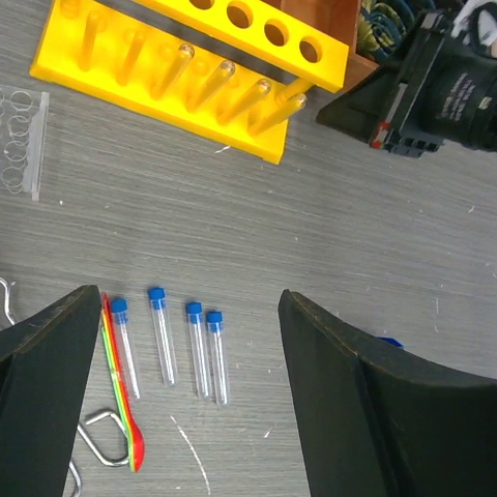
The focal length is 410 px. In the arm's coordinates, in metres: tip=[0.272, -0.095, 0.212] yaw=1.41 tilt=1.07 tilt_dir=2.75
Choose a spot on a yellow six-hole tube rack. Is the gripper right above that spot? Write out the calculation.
Yellow six-hole tube rack: pixel (114, 40)
Spot straight below the gripper: (98, 301)
Gap right in the image ~ 0.000 m
Gap up in the image ~ 0.216 m
Image right, in the arm's axes = (cos(yaw), sin(yaw)) = (cos(1.41), sin(1.41)) = (0.160, 0.987)
Image up, in the arm's axes = (-sin(yaw), cos(yaw)) = (-0.987, 0.160)
Move = gap right * image right + gap up * image up = 0.000 * (0.160, 0.987) + 0.216 * (-0.987, 0.160) = (-0.213, 0.035) m
Goal = tip + move = (0.272, -0.095) + (-0.213, 0.035) = (0.059, -0.060) m
Distance to move = sqrt((-0.213)**2 + 0.035**2) = 0.216 m
Lined up (within 0.02 m)? 0.216 >= 0.02, so no
